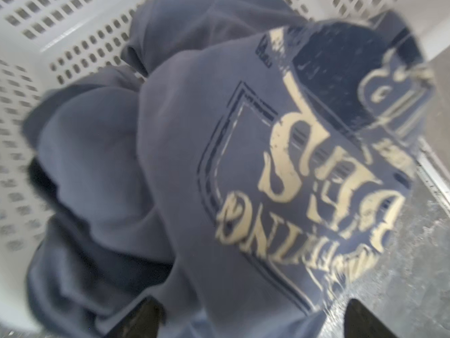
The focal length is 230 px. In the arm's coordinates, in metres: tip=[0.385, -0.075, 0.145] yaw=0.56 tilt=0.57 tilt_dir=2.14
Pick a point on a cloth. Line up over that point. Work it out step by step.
Cloth: pixel (302, 171)
Going straight down, the gripper lands at: (253, 246)
Offset right in the picture ≈ 0.022 m
Offset up in the picture ≈ 0.054 m
Picture right, in the arm's axes = (cos(yaw), sin(yaw)) = (cos(0.56), sin(0.56)) = (0.847, 0.531)
Picture up, in the arm's axes = (-sin(yaw), cos(yaw)) = (-0.531, 0.847)
Move = offset right · picture right + offset up · picture up = 0.022 · (0.847, 0.531) + 0.054 · (-0.531, 0.847) = (-0.010, 0.057) m
New position = tip + move = (0.385, -0.075) + (-0.010, 0.057) = (0.375, -0.018) m
Distance to move = √((-0.010)² + 0.057²) = 0.058 m
Lined up to begin with (within 0.02 m)? 0.058 ≥ 0.02, so no
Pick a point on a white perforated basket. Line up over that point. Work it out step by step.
White perforated basket: pixel (33, 32)
Going straight down, the gripper lands at: (253, 246)
Offset right in the picture ≈ -0.207 m
Offset up in the picture ≈ 0.190 m
Picture right, in the arm's axes = (cos(yaw), sin(yaw)) = (cos(0.56), sin(0.56)) = (0.847, 0.531)
Picture up, in the arm's axes = (-sin(yaw), cos(yaw)) = (-0.531, 0.847)
Move = offset right · picture right + offset up · picture up = -0.207 · (0.847, 0.531) + 0.190 · (-0.531, 0.847) = (-0.276, 0.051) m
New position = tip + move = (0.385, -0.075) + (-0.276, 0.051) = (0.109, -0.024) m
Distance to move = √((-0.276)² + 0.051²) = 0.281 m
Lined up to begin with (within 0.02 m)? 0.281 ≥ 0.02, so no
